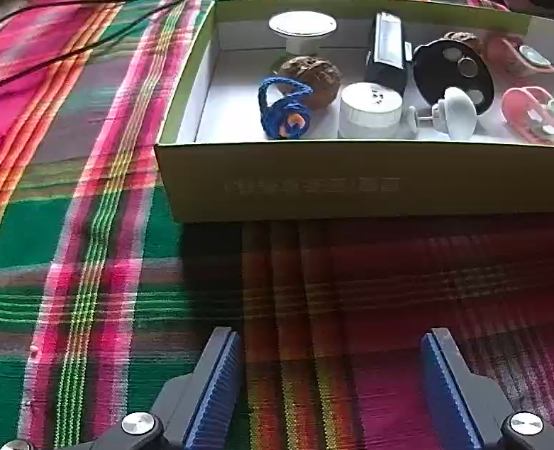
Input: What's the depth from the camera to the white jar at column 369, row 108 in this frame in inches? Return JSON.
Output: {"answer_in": 6.8}
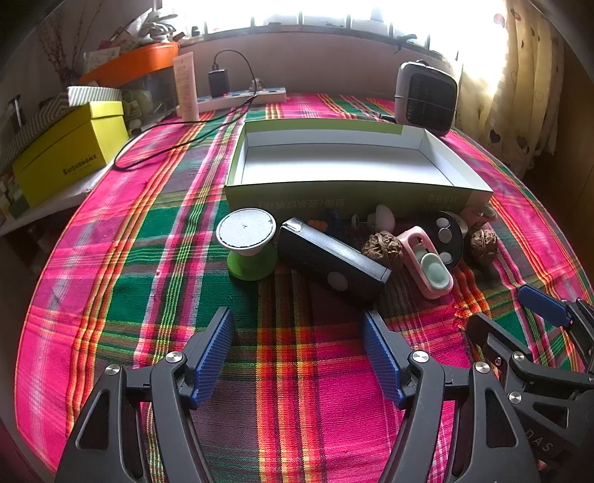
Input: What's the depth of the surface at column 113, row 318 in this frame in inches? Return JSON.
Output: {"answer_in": 4.5}
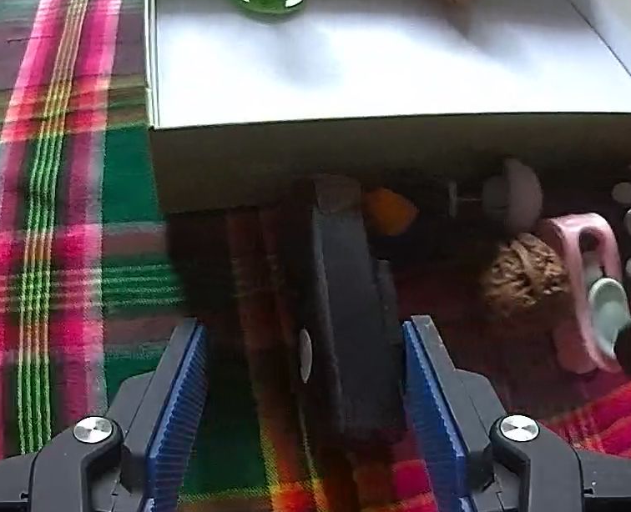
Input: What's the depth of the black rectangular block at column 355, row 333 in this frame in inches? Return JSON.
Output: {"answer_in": 4.4}
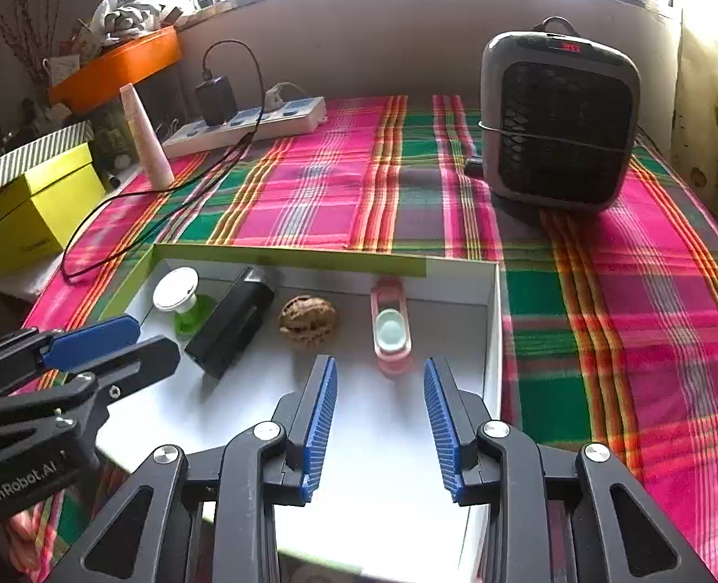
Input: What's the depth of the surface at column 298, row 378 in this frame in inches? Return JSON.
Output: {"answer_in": 7.0}
